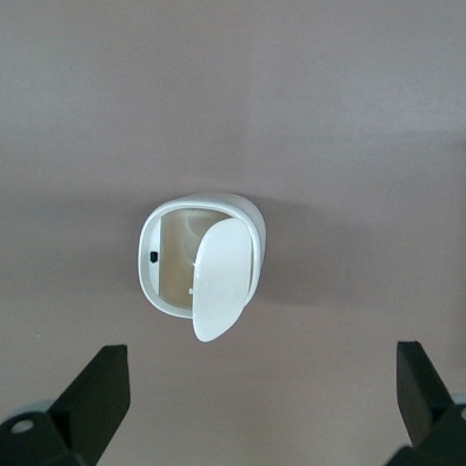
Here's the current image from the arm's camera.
How far should the end effector advance along its axis to be level with the lid at pixel (224,254), in cm? No need to be exact. -> 32 cm
gripper axis vs the lid at pixel (224,254): inside 5 cm? Answer yes or no. -> no
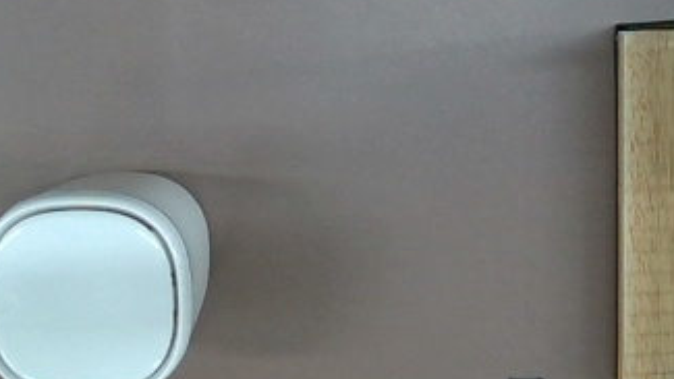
How far should the end effector advance along its axis to be level with the lid at pixel (77,282), in cm? No need to be exact. -> 33 cm
